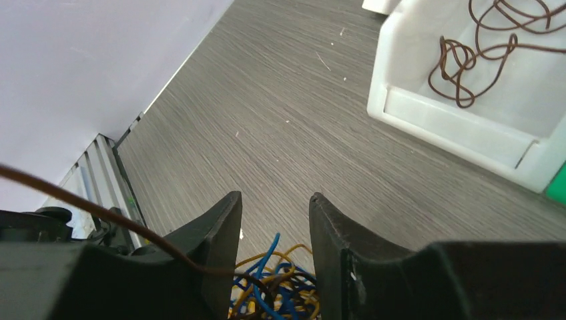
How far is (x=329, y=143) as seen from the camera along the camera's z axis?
274 mm

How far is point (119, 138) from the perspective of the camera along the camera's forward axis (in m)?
0.586

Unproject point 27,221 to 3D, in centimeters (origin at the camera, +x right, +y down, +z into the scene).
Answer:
(-23.5, 5.4, 26.6)

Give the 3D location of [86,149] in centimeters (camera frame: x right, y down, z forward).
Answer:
(-37.9, -2.7, 56.1)

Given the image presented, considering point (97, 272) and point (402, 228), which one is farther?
point (402, 228)

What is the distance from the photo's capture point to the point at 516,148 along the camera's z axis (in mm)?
159

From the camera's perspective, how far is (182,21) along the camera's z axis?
1.763 feet

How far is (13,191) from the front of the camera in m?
0.524

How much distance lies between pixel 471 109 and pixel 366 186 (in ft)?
0.315

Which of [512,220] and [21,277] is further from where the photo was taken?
[512,220]

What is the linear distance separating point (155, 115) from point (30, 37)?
0.684 feet

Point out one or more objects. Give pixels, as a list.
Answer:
- brown strand (100,212)

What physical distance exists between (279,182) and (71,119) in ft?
1.492

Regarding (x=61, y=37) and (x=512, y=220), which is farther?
(x=61, y=37)

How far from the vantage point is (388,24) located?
192 mm

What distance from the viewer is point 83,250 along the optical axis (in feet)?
0.114

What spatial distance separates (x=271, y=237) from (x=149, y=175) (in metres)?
0.239

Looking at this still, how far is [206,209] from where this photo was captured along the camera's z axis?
32.7 centimetres
